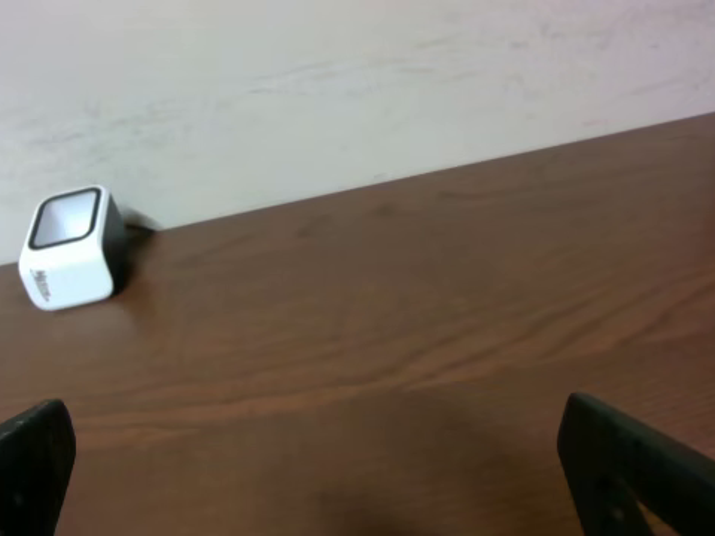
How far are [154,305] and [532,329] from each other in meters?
0.336

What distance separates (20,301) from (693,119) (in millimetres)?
831

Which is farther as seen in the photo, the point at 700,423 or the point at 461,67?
the point at 461,67

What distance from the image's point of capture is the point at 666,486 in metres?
0.073

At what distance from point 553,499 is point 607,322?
15.1 cm

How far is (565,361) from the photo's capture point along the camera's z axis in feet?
1.085

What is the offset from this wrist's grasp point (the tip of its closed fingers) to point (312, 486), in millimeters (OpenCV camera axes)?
(-17, 90, 179)

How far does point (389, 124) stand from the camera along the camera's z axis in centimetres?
58.4

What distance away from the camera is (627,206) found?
19.12 inches

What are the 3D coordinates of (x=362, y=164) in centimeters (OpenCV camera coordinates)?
(0.5, -12.9, 60.4)

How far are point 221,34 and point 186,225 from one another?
0.233 meters

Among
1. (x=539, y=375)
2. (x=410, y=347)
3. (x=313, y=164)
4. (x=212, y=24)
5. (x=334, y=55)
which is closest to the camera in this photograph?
(x=539, y=375)

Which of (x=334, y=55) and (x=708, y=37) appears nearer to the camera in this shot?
(x=334, y=55)

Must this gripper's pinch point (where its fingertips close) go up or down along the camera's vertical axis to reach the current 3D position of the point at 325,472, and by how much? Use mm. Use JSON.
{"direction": "down", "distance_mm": 84}

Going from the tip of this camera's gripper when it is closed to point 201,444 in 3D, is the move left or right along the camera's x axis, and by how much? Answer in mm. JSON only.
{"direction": "left", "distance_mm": 92}

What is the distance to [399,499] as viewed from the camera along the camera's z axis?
0.857 ft

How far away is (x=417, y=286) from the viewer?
424 mm

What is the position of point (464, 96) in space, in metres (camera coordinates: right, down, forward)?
(0.124, -0.203, 0.584)

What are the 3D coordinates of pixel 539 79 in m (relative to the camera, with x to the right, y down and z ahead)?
(0.213, -0.222, 0.590)

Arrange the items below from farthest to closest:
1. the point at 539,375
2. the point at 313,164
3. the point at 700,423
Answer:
the point at 313,164 > the point at 539,375 > the point at 700,423

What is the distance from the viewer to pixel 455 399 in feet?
1.032

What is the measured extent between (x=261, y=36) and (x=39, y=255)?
0.324 meters

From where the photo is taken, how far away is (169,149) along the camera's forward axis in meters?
0.554

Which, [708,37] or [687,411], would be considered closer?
[687,411]

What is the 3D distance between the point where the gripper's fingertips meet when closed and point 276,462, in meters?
0.216

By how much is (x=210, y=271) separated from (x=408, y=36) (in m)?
0.337

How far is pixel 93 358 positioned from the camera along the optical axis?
0.398 m
